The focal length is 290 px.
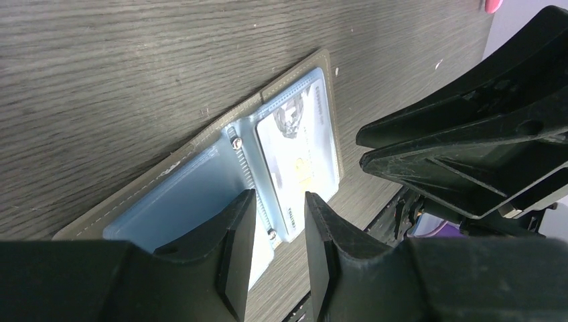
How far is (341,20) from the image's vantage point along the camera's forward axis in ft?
0.59

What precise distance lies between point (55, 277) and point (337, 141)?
19.4cm

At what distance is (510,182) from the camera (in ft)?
0.51

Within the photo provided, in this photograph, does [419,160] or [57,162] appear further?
[419,160]

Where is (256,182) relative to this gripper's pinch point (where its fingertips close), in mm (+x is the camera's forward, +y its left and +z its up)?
(3, 11, 7)

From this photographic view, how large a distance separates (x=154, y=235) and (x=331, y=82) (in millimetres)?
134

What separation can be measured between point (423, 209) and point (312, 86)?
37.6 centimetres

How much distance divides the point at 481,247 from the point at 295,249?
197mm

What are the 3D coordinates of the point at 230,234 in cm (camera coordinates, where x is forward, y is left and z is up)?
(8.9, 1.7, -2.2)

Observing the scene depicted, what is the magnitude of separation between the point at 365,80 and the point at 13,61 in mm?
205

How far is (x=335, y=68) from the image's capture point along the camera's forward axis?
190 mm

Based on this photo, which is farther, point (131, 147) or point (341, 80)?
point (341, 80)

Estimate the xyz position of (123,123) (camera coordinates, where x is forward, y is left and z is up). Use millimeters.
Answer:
(101, 57, 14)

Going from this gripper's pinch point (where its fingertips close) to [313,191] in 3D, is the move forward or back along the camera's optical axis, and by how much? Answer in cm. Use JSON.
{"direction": "forward", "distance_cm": 4.7}

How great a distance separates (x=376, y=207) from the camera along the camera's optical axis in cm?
33.9

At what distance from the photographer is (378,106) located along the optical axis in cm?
25.9

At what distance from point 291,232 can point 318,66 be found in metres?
0.10

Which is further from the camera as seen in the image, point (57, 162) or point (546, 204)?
point (546, 204)

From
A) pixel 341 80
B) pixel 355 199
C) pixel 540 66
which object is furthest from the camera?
pixel 355 199

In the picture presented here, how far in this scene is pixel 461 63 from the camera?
440 mm

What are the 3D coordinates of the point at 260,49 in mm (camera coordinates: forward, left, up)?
(139, 11, 54)

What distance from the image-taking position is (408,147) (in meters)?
0.16

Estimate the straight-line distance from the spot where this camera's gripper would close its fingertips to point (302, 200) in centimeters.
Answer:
4.1

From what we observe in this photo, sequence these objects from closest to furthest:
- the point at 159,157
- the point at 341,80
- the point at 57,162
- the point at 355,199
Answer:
1. the point at 57,162
2. the point at 159,157
3. the point at 341,80
4. the point at 355,199

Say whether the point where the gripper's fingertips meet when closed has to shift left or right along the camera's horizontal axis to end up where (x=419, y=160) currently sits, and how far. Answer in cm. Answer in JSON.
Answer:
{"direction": "right", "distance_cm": 7.9}

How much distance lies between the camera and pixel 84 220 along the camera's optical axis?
3.97 inches

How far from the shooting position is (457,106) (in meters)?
0.17
